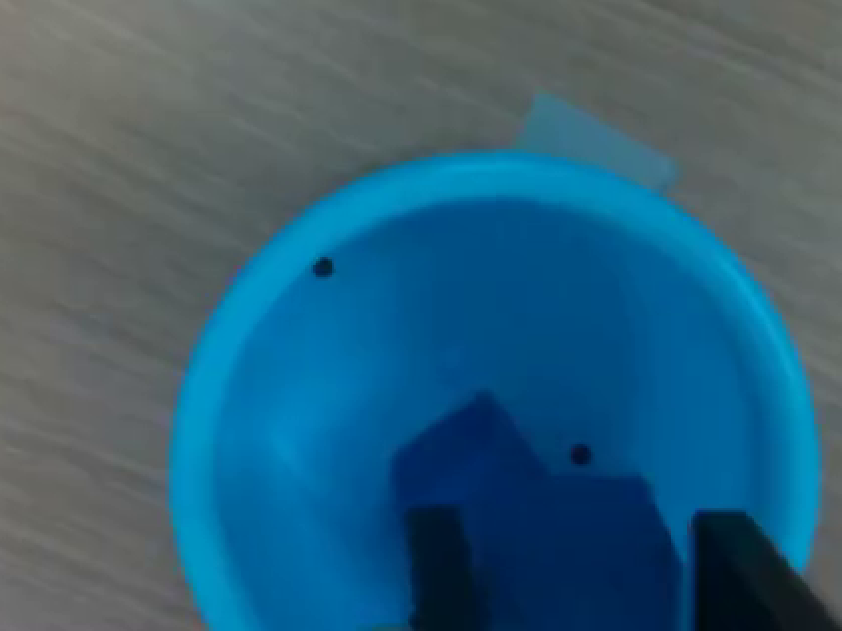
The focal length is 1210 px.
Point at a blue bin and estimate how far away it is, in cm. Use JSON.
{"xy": [546, 283], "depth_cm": 25.1}
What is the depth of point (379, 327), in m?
0.254
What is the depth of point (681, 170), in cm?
25.6
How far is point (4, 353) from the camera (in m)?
0.260
